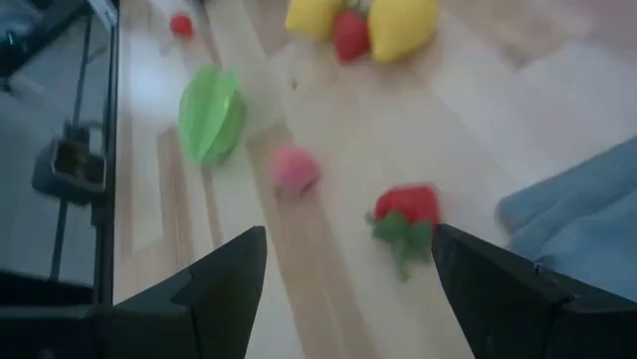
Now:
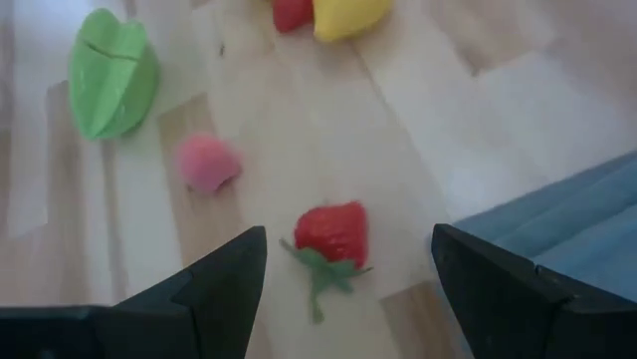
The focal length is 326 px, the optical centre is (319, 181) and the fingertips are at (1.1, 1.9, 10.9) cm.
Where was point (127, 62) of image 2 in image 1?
[224, 102]
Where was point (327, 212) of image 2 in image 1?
[402, 193]
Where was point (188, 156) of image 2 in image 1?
[278, 165]
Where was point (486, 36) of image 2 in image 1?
[522, 35]
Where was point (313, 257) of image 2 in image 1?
[394, 228]
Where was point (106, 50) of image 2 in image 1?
[208, 96]
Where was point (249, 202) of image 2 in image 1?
[329, 199]
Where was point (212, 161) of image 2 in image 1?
[299, 164]
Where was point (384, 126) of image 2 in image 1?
[443, 123]
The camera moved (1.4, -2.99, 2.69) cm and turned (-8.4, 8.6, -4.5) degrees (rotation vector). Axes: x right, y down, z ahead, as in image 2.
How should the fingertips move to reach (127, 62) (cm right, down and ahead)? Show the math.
In image 1: (224, 102)
Lens distortion: small
Without the rotation = (224, 102) rotated by (8.4, -8.6, 4.5) degrees = (171, 32)
Parallax in x = 171 - 127 = 44 px
Pixels from centre = 171 - 319 = -148 px
Depth = (focal length * move right - pixels from centre * move ahead) / parallax = (326 * 1.4 - (-148) * 2.69) / 44 = (456.4 - (-398.12)) / 44 = 854.52 / 44 = 19.4 cm
Right of the camera: about -11.6 cm
Down from the camera: about -7.2 cm
Offset = (right, down, depth) - fingertips = (-11.6, -7.2, 19.4) - (1.1, 1.9, 10.9) = (-12.7, -9.1, 8.5) cm
Between the fingers? no
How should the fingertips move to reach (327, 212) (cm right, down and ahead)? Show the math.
In image 1: (402, 193)
Lens distortion: small
Without the rotation = (402, 193) rotated by (8.4, -8.6, 4.5) degrees = (352, 150)
Parallax in y = 150 - 212 = -62 px
Pixels from centre = 150 - 181 = -31 px
Depth = (focal length * move down - pixels from centre * move ahead) / parallax = (326 * (-2.99) - (-31) * 2.69) / (-62) = (-974.74 - (-83.39)) / (-62) = -891.35 / (-62) = 14.4 cm
Right of the camera = (x - centre x) * depth / focal length = (327 - 319) * 14.4 / 326 = 0.4 cm
Down from the camera = (y - centre y) * depth / focal length = (212 - 181) * 14.4 / 326 = 1.4 cm
Offset = (right, down, depth) - fingertips = (0.4, 1.4, 14.4) - (1.1, 1.9, 10.9) = (-0.7, -0.5, 3.5) cm
Between the fingers? no
